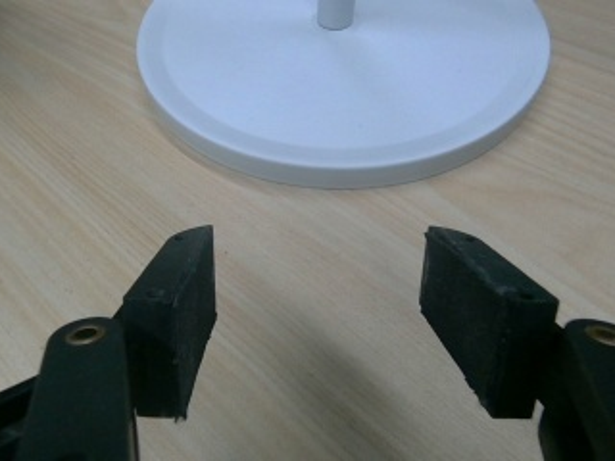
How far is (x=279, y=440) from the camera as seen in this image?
0.124 m

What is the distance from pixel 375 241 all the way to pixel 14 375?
133mm

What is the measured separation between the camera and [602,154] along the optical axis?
18.4cm

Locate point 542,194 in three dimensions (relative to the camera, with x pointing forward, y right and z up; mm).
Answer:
(173, 94, 14)

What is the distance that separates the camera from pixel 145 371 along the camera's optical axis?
6.7 cm

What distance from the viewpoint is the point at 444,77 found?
0.195 metres

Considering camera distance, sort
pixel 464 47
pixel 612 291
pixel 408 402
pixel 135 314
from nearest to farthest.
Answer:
pixel 135 314 → pixel 408 402 → pixel 612 291 → pixel 464 47

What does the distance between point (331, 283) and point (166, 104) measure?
110 millimetres

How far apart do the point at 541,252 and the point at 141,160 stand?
16.6 cm

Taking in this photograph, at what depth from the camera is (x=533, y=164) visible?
0.594ft

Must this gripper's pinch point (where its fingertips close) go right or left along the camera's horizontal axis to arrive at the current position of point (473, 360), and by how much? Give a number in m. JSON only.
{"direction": "right", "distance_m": 0.029}

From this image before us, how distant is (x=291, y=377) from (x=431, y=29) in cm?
18.3

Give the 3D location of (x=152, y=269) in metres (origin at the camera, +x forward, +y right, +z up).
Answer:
(0.075, -0.028, -0.007)

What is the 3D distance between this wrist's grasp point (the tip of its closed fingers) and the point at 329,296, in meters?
0.040

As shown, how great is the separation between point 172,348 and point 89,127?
16.6 cm

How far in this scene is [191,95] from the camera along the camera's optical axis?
0.190 metres

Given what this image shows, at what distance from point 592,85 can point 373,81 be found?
0.353 ft

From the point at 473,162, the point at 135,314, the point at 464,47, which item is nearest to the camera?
the point at 135,314

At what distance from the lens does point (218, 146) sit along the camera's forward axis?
0.172 metres

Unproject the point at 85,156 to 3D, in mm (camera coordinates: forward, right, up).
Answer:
(184, -101, 34)

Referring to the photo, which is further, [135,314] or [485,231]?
[485,231]

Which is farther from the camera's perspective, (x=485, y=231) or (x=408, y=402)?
(x=485, y=231)

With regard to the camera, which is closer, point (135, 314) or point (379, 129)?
point (135, 314)

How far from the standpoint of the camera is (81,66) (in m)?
0.218

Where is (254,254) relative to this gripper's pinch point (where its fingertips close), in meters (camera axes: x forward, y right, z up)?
(0.044, -0.022, -0.003)

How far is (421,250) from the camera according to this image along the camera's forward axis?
0.158 meters

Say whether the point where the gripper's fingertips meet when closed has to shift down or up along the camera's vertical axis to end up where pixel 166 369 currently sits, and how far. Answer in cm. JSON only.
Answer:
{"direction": "down", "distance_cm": 1.6}
